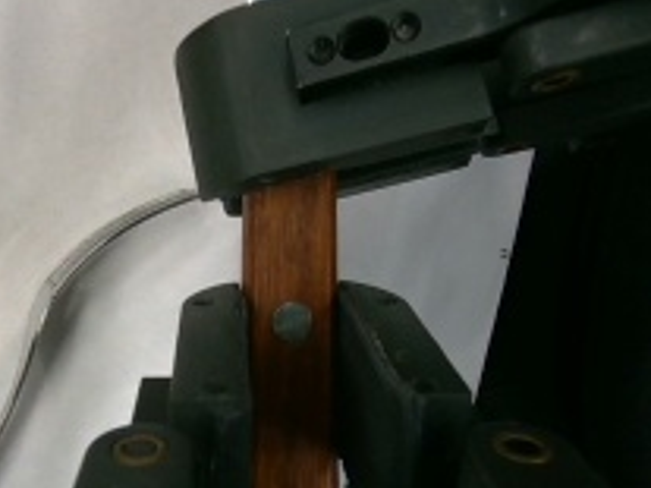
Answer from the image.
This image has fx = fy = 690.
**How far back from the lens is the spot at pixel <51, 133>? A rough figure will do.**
17 cm.

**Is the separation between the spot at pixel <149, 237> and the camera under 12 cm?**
No.

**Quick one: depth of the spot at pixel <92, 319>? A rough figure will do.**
17 cm.

